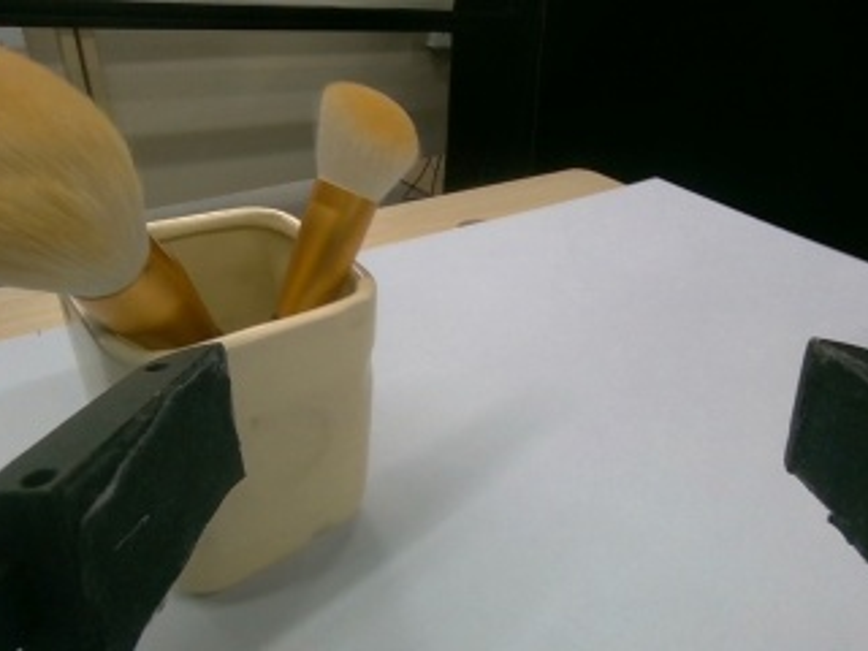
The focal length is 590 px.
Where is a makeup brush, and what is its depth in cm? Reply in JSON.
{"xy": [6, 174], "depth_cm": 9.6}
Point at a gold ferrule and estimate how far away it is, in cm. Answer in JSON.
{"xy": [340, 212], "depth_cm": 18.2}
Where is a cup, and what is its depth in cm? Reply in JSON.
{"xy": [299, 359], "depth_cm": 17.2}
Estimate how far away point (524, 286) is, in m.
0.425
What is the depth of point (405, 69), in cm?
166.4
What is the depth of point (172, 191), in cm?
139.7
